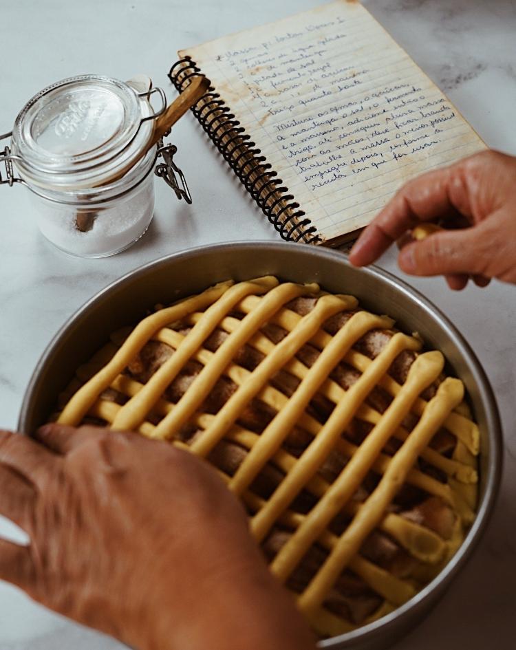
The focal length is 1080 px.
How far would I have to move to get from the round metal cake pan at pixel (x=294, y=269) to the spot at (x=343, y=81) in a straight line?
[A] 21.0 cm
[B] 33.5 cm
A
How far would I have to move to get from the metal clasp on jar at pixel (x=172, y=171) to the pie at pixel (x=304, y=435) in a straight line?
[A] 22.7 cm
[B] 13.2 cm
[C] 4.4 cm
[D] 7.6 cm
A
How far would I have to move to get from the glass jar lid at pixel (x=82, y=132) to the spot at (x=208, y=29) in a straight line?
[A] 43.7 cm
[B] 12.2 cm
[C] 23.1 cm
C
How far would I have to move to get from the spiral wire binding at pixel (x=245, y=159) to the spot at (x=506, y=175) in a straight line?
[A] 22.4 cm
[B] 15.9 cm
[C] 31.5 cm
A
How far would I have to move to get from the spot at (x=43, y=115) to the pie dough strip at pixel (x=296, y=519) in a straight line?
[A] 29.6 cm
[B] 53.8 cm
A
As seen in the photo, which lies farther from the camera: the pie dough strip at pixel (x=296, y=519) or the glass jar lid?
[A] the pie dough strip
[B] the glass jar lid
B
